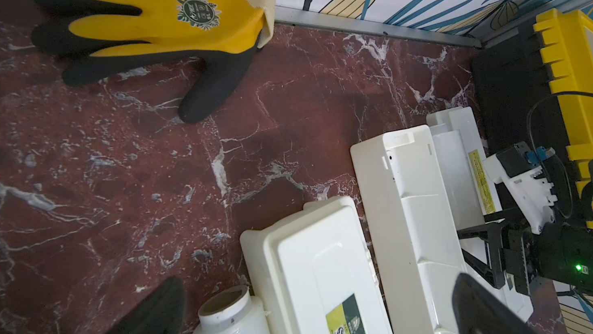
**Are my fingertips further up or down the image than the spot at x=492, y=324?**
up

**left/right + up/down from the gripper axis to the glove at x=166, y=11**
left: 14.0 cm, up: 6.7 cm

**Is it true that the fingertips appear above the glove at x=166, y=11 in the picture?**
no

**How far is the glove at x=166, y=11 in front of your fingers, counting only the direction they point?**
approximately 21.0 cm

